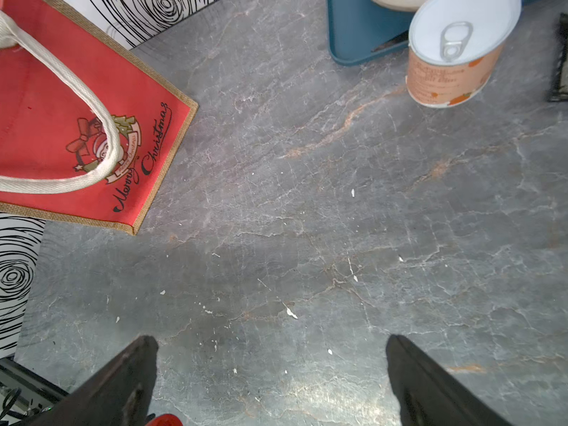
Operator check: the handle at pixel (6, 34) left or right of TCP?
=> Left.
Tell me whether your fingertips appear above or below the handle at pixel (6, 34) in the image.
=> Below.
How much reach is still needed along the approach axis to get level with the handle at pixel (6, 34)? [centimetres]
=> About 20.3 centimetres.
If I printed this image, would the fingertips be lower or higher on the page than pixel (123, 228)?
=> Lower.
